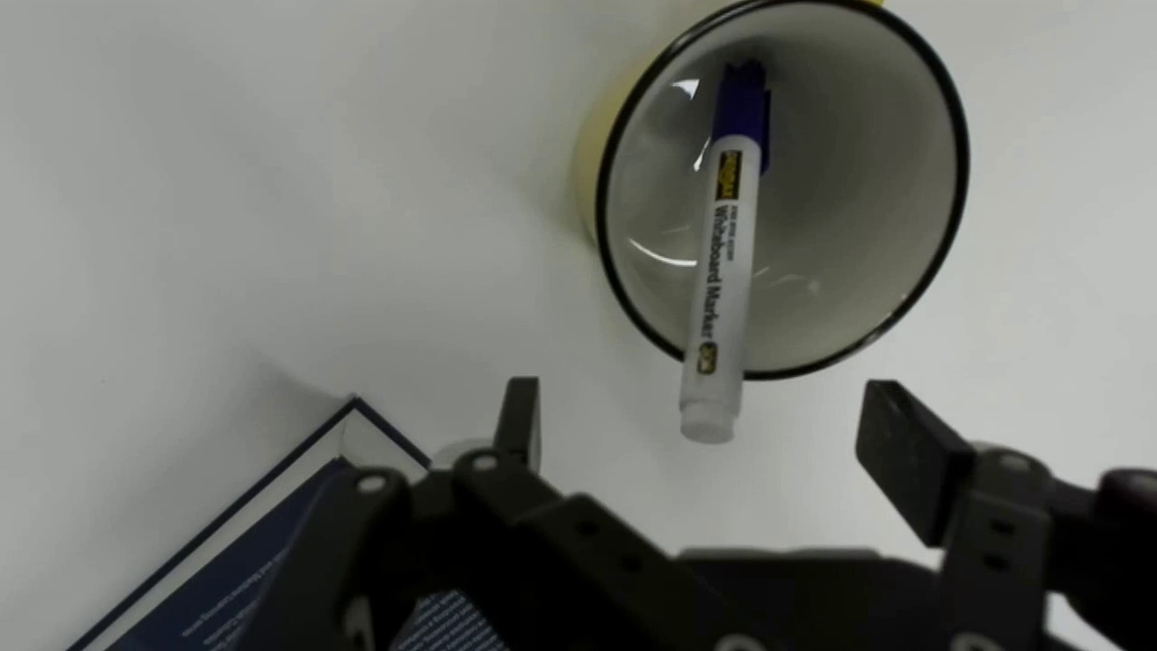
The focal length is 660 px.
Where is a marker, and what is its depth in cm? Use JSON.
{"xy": [737, 152], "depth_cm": 18.1}
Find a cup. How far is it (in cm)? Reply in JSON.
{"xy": [865, 179], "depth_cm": 21.4}
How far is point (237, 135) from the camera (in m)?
0.225
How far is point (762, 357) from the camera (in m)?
0.187
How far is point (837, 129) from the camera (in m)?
0.216
